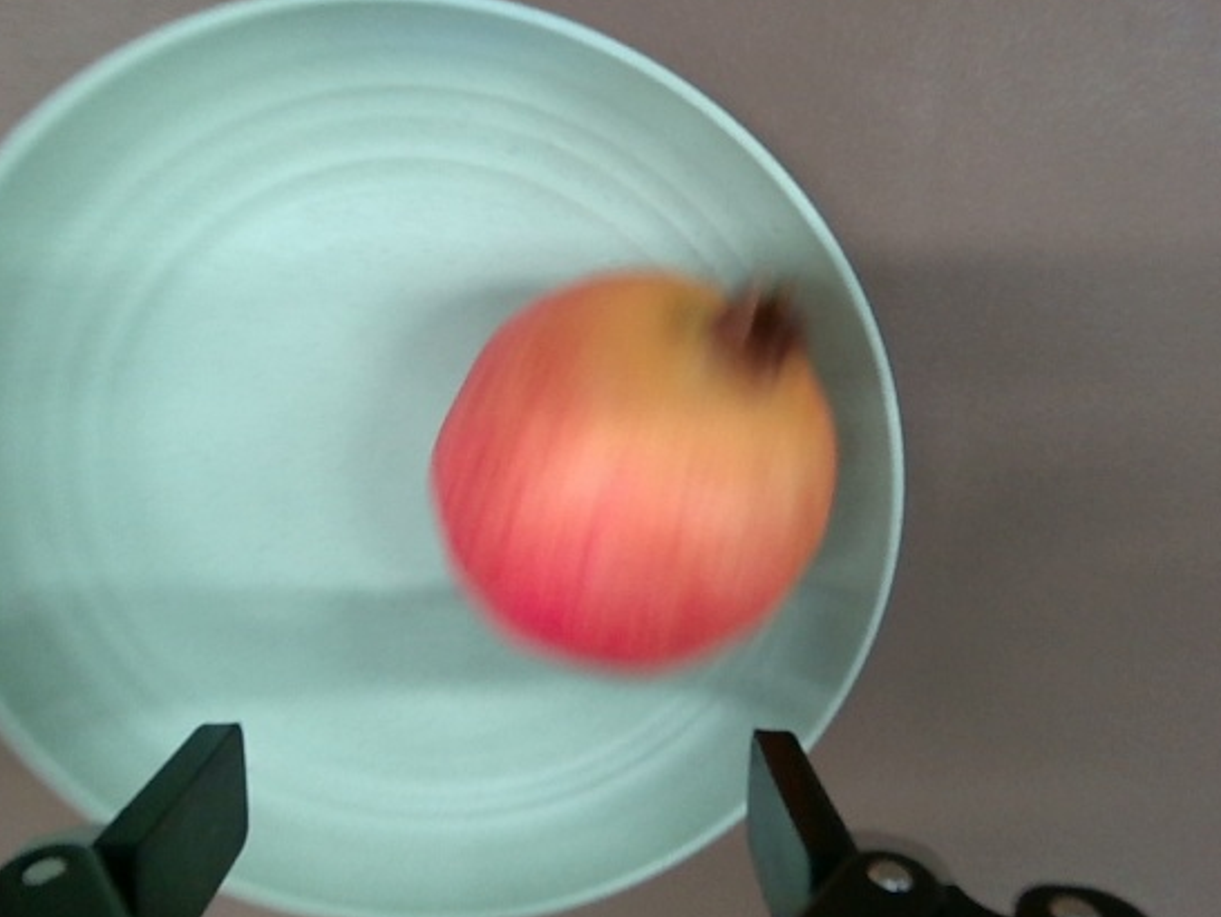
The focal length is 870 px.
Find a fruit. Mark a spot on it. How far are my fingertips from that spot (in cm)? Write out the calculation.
Where the fingertips would meet: at (505, 750), depth ≈ 16.4 cm
Fruit: at (636, 466), depth ≈ 15.6 cm
Forward = object depth - fingertip depth = 15.6 - 16.4 = -0.8 cm
Right of the fingertips ≈ 2.4 cm
Down from the fingertips ≈ -5.4 cm
Total distance = √(forward² + right² + down²) = √((-0.8)² + 2.4² + (-5.4)²) = 6.0 cm
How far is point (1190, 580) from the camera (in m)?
0.231
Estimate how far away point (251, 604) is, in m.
0.225
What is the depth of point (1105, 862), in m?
0.256
